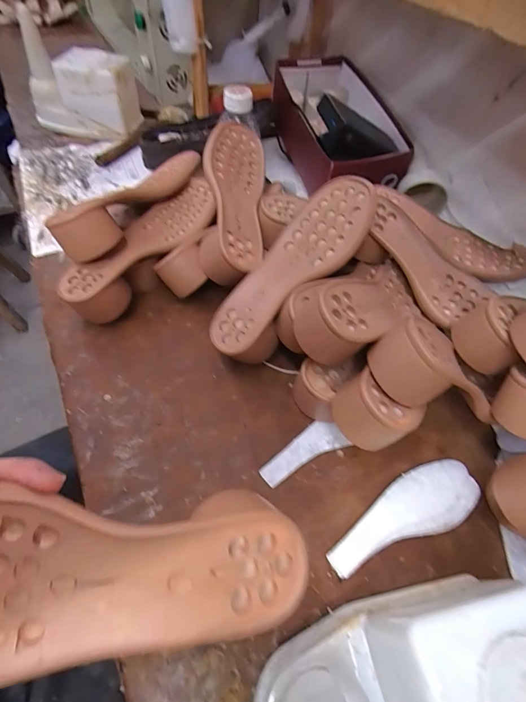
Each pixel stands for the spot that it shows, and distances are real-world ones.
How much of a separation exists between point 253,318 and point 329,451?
0.163 m

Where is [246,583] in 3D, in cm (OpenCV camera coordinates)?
(-0.9, 13.3, 20.1)

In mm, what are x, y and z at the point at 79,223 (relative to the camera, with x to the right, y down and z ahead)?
(-196, -136, 375)

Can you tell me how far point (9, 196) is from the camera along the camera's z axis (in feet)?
4.570

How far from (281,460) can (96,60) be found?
2.595 ft

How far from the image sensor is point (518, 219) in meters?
0.496

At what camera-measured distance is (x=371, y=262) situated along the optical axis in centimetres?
44.1

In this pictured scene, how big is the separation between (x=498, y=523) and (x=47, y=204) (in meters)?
0.739

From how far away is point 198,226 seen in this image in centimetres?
45.4

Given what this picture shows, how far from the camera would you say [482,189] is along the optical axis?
523mm

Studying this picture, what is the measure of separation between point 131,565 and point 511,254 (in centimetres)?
57.2

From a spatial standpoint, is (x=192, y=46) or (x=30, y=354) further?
(x=30, y=354)

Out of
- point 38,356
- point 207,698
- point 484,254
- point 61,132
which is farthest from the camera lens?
point 38,356

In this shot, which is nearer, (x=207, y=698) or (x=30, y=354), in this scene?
(x=207, y=698)

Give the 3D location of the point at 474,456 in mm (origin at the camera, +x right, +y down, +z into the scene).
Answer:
(229, 114, 379)

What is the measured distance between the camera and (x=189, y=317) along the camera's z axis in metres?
0.458

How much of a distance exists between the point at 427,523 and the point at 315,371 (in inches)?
6.92

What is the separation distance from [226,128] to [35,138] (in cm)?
46.6

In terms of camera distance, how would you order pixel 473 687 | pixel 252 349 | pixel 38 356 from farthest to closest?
pixel 38 356 → pixel 252 349 → pixel 473 687

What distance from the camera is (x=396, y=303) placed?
1.311ft

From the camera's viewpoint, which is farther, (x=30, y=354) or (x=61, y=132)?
(x=30, y=354)

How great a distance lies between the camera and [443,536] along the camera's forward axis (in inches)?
12.90

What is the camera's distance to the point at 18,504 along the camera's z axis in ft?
0.601
